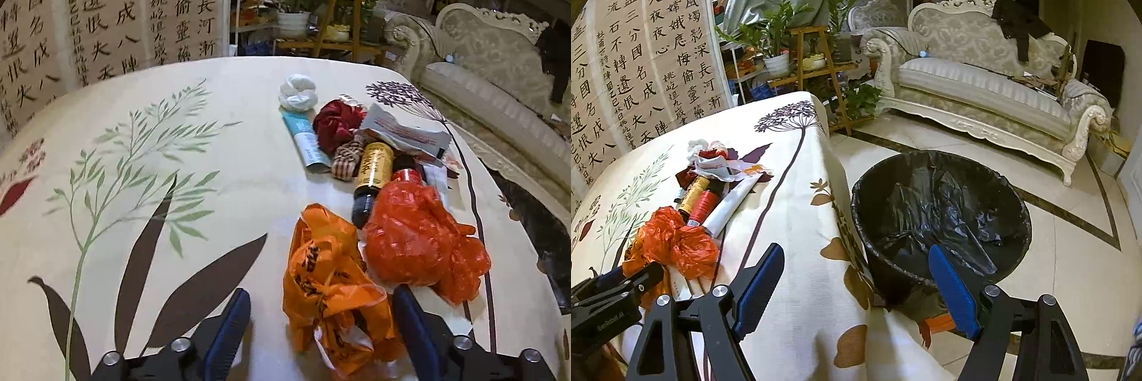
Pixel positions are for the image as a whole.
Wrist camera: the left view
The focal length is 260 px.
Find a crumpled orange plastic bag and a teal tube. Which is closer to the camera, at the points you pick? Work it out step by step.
Crumpled orange plastic bag: pixel (335, 294), depth ≈ 9.5 cm
Teal tube: pixel (307, 139), depth ≈ 20.1 cm
Comparison: 9.5 < 20.1
Closer: crumpled orange plastic bag
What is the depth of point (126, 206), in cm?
14.9
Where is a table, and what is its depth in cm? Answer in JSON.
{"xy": [128, 197], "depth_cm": 15.4}
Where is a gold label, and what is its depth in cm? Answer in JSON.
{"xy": [370, 175], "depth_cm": 16.7}
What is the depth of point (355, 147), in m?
0.195
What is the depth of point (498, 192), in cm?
21.5
